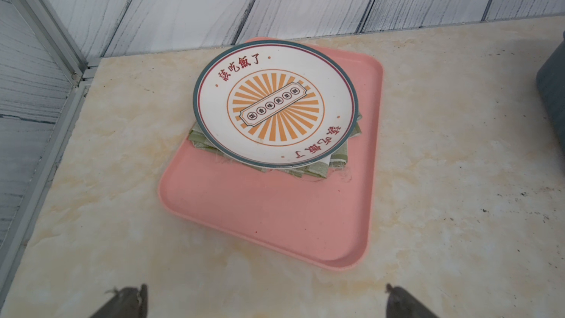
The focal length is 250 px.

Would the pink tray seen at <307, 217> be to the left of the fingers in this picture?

No.

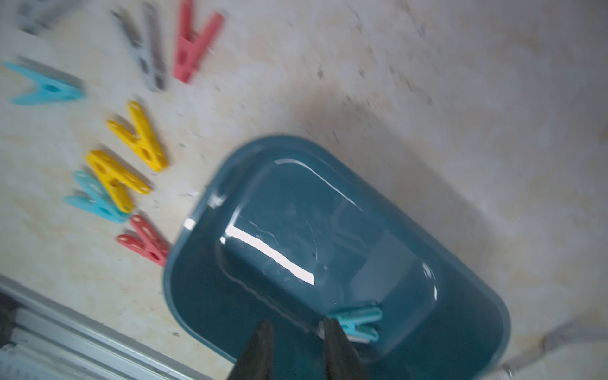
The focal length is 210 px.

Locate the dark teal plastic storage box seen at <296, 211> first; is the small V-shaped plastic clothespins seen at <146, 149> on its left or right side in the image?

Left.

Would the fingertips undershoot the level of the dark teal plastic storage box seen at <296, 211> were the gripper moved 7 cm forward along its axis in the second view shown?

Yes.

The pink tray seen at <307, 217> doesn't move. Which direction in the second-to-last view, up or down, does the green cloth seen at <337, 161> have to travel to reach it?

Down.

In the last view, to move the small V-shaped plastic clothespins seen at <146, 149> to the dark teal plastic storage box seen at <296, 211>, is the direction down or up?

Down.

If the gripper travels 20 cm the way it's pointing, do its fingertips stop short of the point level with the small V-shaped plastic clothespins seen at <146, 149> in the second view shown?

No.

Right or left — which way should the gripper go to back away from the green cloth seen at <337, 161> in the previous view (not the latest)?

Left.

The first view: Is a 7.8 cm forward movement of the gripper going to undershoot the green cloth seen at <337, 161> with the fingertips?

Yes.

